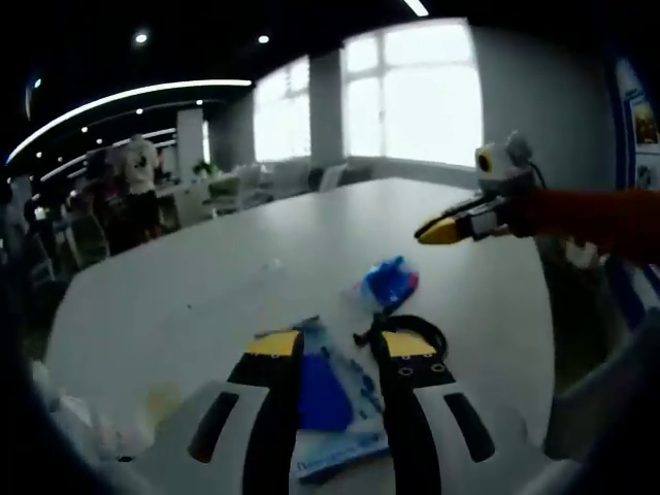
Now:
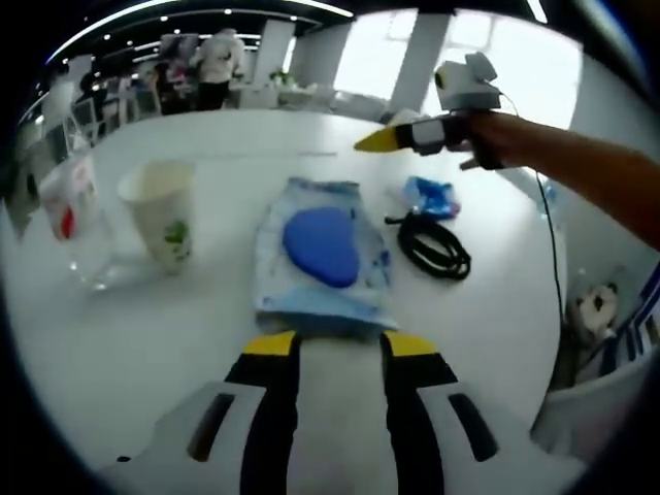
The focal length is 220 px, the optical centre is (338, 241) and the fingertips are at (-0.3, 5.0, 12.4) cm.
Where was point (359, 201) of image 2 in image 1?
[326, 335]
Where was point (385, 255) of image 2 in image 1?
[366, 379]
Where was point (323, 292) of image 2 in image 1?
[332, 439]
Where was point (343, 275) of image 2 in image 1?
[342, 417]
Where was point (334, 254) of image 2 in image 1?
[328, 399]
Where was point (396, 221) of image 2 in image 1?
[364, 337]
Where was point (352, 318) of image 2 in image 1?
[359, 454]
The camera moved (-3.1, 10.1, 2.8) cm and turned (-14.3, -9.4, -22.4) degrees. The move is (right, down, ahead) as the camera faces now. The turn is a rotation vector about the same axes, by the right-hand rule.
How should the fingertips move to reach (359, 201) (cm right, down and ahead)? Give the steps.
In image 1: (326, 335)
Lens distortion: too large to triangulate
Depth by eye ≈ 28.4 cm
Right of the camera = (x - centre x) * depth / focal length = (359 - 338) * 28.4 / 220 = 2.7 cm
Down from the camera = (y - centre y) * depth / focal length = (201 - 241) * 28.4 / 220 = -5.2 cm
From the fingertips = (right, down, depth) - fingertips = (2.7, -5.2, 28.4) - (-0.3, 5.0, 12.4) = (3.0, -10.2, 16.0) cm
Between the fingers? no
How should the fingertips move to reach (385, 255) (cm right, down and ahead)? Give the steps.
In image 1: (366, 379)
Lens distortion: too large to triangulate
Depth by eye ≈ 22.3 cm
Right of the camera = (x - centre x) * depth / focal length = (385 - 338) * 22.3 / 220 = 4.8 cm
Down from the camera = (y - centre y) * depth / focal length = (255 - 241) * 22.3 / 220 = 1.4 cm
From the fingertips = (right, down, depth) - fingertips = (4.8, 1.4, 22.3) - (-0.3, 5.0, 12.4) = (5.1, -3.6, 9.9) cm
Between the fingers? no
